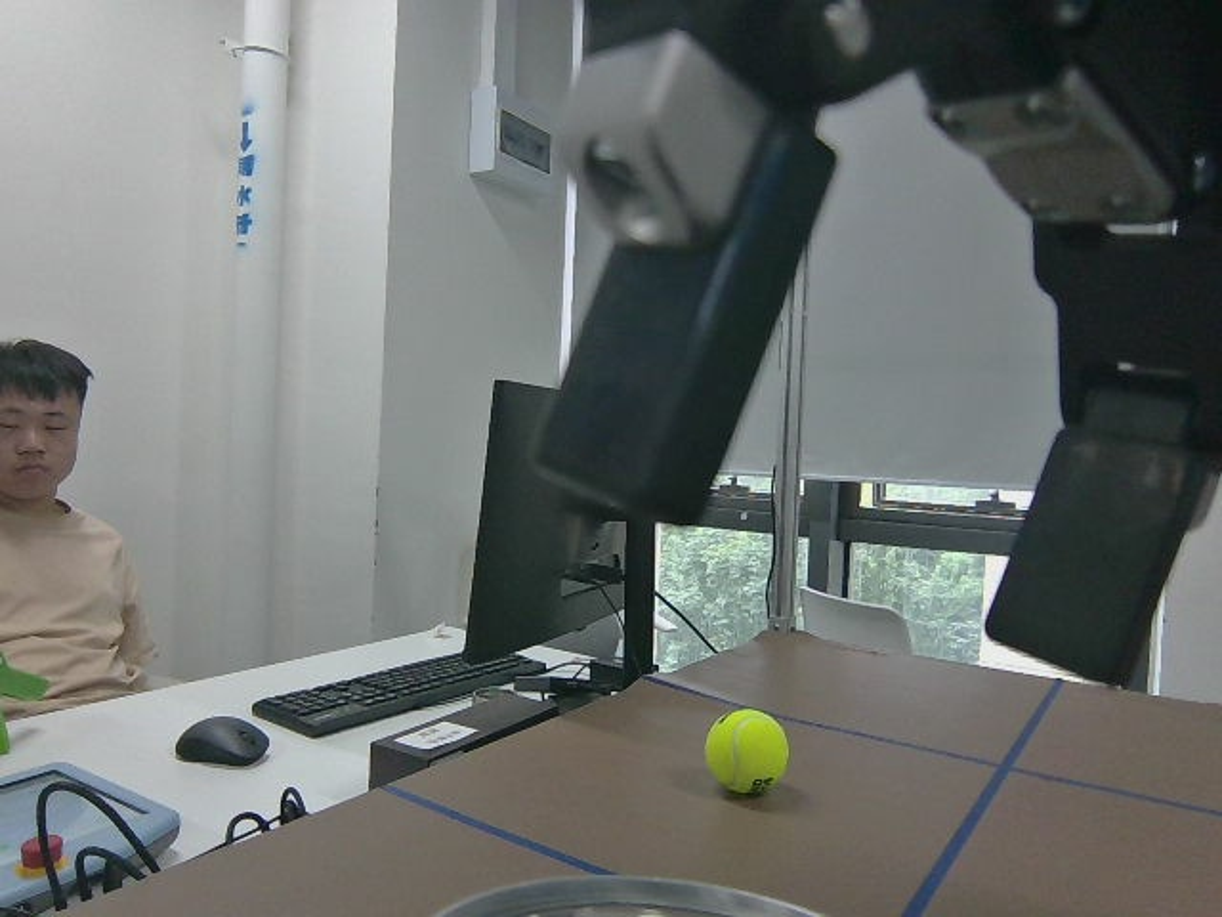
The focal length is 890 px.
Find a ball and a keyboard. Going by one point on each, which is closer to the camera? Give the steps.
Ball: at (745, 746), depth ≈ 72.0 cm
Keyboard: at (316, 711), depth ≈ 114.3 cm
Comparison: 72.0 < 114.3
Closer to the camera: ball
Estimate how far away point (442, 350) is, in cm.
241.9
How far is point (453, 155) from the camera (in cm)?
242.0
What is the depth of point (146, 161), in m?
2.228
